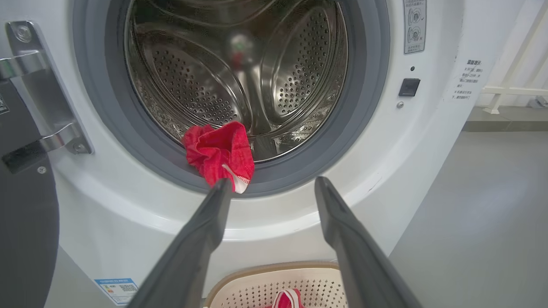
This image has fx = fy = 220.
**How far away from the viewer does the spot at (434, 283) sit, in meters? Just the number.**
0.514

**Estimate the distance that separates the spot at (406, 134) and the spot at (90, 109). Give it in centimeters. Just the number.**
37.2

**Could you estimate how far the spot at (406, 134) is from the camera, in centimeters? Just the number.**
28.7

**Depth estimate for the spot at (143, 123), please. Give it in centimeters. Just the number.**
25.6

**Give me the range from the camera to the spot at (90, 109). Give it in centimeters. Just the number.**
21.9

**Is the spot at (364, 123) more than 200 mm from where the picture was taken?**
yes

